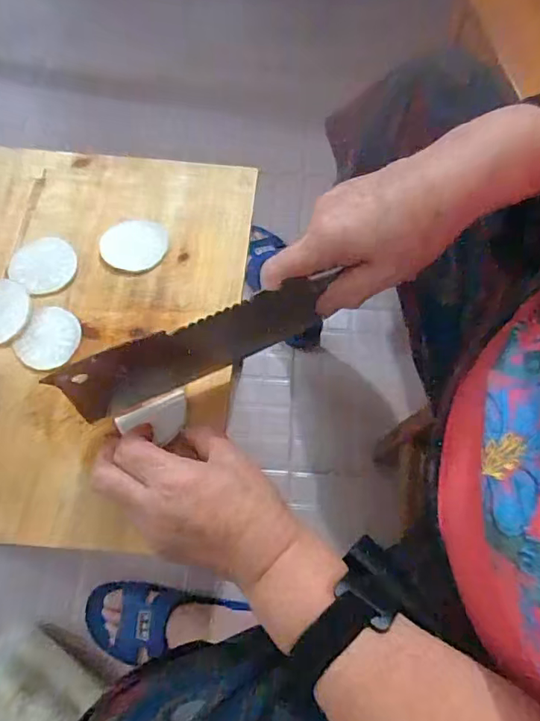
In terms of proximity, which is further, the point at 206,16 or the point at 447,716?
the point at 206,16

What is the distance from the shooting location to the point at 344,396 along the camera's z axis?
0.860 meters

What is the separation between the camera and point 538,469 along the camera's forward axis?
0.858 feet

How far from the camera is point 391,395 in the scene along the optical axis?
2.798 ft

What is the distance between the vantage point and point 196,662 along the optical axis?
0.356 meters

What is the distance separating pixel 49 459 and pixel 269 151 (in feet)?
3.237

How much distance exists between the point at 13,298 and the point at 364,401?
58.3 cm

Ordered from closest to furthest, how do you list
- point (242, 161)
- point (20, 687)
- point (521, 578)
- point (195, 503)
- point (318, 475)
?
1. point (521, 578)
2. point (195, 503)
3. point (20, 687)
4. point (318, 475)
5. point (242, 161)

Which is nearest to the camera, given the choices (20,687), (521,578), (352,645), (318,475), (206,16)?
(521,578)

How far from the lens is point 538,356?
0.315 m

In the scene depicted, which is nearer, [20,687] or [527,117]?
[527,117]

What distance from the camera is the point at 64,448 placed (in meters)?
0.385

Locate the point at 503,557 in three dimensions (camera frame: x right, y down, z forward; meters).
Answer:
(0.123, 0.103, 0.268)

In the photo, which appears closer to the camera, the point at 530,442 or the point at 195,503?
the point at 530,442

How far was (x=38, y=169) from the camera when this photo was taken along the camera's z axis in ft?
1.602

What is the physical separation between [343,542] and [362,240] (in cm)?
58.6

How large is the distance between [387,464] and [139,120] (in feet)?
3.087

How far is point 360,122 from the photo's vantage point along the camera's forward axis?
0.662 meters

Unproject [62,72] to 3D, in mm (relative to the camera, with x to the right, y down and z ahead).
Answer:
(-506, -702, 1240)

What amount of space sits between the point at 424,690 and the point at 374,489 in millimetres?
553

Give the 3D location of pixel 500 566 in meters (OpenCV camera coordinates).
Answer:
(0.123, 0.110, 0.271)

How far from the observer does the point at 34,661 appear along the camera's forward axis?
651 millimetres

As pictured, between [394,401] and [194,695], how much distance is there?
1.987 feet
